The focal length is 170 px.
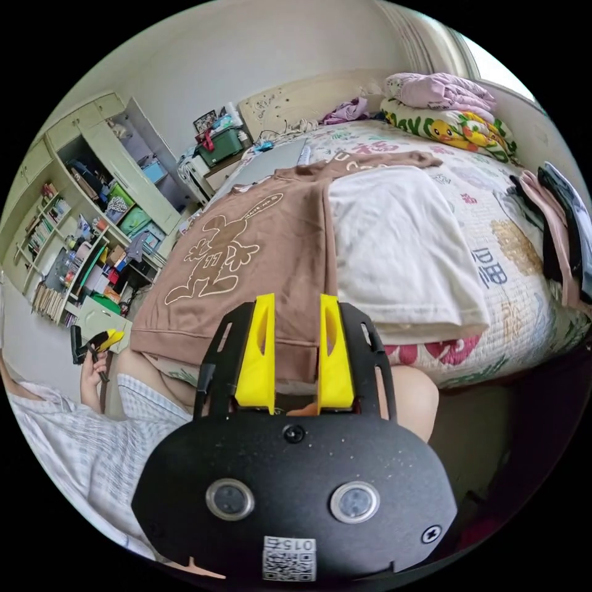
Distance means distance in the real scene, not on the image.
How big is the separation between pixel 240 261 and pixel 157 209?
2835mm

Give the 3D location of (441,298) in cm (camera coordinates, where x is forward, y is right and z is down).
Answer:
(19.0, 20.3, -0.2)

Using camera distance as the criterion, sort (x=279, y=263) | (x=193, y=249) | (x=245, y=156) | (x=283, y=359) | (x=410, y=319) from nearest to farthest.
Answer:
(x=410, y=319)
(x=283, y=359)
(x=279, y=263)
(x=193, y=249)
(x=245, y=156)

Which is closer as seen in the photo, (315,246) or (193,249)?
(315,246)

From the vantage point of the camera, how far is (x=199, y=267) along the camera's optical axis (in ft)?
1.595

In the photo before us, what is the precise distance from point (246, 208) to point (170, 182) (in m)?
3.111

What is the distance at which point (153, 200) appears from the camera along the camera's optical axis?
1.881 metres

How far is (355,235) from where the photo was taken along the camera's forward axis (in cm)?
28.3

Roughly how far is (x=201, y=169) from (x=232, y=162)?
54.3cm

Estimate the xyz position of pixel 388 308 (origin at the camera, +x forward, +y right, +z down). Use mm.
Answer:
(216, 127, 12)

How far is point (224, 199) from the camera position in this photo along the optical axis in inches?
30.16

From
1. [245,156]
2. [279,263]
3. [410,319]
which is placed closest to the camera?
[410,319]

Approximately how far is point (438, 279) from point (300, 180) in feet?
1.938

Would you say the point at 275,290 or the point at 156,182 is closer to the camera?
the point at 275,290

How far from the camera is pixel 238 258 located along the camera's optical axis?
0.426 m

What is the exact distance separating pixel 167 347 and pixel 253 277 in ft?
0.992

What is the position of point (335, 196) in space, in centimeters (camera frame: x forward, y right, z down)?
(35.8, 9.4, -23.9)

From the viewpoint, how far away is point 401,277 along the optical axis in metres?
0.223

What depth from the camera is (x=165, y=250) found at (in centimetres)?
219.9

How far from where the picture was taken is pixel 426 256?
22.2cm

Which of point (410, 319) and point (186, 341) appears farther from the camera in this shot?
point (186, 341)

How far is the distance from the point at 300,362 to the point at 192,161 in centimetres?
263.7

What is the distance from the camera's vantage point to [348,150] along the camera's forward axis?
66.5 cm
